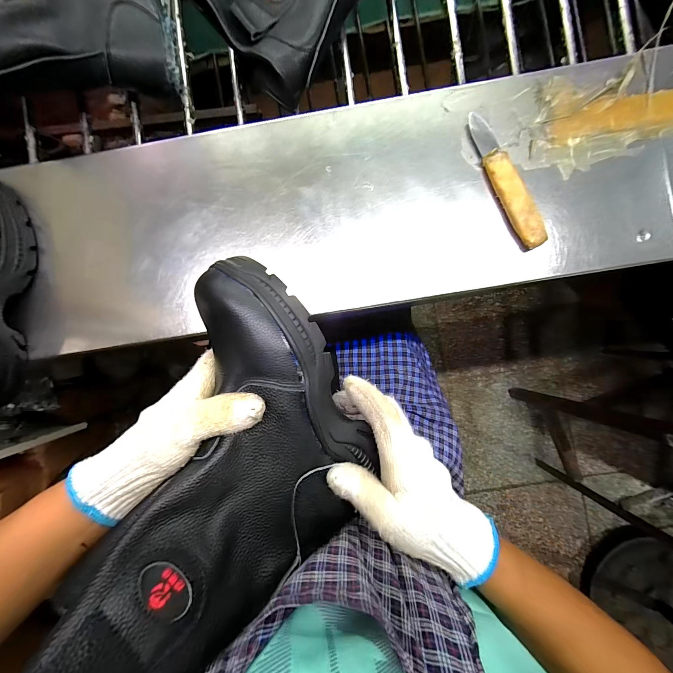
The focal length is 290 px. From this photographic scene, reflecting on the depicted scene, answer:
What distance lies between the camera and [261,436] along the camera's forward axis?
0.237 m

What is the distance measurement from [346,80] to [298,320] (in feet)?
1.121

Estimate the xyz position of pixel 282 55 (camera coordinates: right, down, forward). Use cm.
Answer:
(-6.1, -31.7, 33.0)

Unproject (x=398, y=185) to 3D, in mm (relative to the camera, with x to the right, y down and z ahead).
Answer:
(71, -173, 334)

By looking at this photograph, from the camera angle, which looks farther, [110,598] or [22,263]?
[22,263]

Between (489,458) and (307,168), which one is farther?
(489,458)

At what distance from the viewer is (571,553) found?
98.5cm

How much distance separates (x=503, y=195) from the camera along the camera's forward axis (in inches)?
12.66

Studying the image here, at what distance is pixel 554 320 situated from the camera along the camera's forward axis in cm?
104.4

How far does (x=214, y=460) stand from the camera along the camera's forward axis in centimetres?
21.8

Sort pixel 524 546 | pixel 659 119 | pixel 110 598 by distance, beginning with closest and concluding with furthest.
pixel 110 598, pixel 659 119, pixel 524 546

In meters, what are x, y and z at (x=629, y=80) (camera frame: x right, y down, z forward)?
(0.317, -0.277, 0.316)

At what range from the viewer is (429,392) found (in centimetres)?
47.5

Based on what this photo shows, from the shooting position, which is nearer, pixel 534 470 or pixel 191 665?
pixel 191 665

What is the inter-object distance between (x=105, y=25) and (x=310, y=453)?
507 millimetres

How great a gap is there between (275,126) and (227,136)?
0.193 feet

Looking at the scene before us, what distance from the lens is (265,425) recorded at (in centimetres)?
23.7

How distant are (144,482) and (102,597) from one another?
0.227 ft

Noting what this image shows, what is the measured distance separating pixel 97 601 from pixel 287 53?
500mm

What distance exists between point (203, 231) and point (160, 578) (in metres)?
0.320

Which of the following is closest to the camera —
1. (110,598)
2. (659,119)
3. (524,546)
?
(110,598)

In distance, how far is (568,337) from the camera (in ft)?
3.327

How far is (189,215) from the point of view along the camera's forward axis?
1.131 feet
